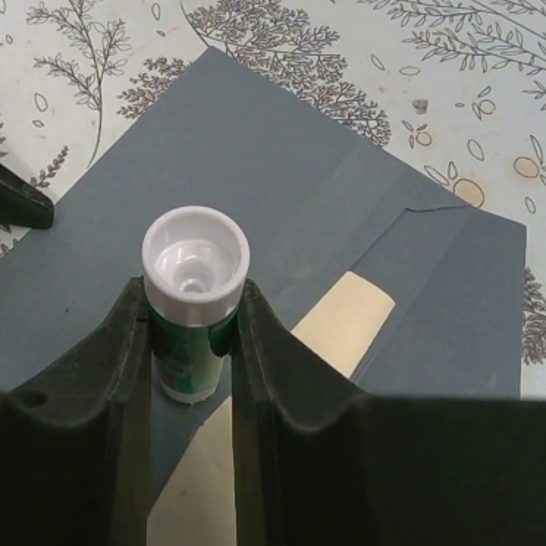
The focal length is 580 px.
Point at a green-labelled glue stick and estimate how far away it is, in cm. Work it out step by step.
Location: (195, 250)
Edges: (148, 305), (238, 305)
Span in the image = 238 - 148 = 90 px
Physical span ~ 1.7 cm
Depth = focal length * physical span / span in the image = 580 * 1.7 / 90 = 11.0 cm
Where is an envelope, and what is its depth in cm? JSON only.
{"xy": [323, 204], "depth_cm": 19.2}
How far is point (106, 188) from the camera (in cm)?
19.5
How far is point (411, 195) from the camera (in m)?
0.193
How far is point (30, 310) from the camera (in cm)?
17.8
